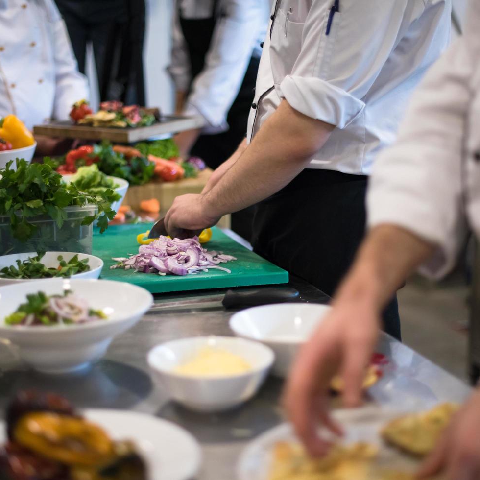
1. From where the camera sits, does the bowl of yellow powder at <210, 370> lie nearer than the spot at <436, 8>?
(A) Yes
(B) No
A
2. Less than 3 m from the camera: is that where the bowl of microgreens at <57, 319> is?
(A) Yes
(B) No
A
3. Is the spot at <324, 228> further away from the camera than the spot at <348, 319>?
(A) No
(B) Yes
B
